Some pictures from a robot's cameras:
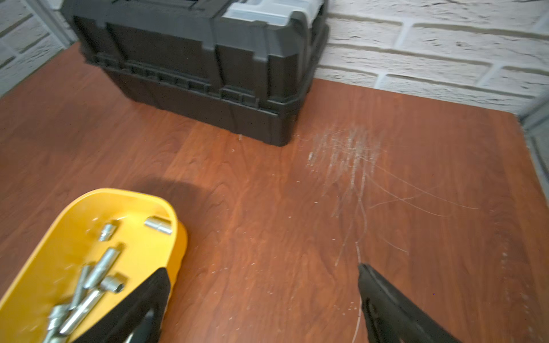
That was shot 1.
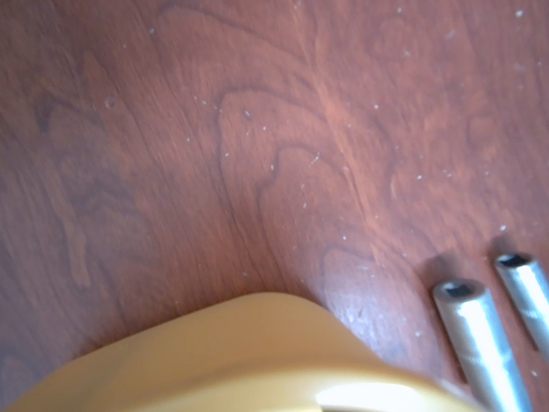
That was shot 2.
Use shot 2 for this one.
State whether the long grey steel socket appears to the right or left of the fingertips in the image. right
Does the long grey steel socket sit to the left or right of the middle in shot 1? left
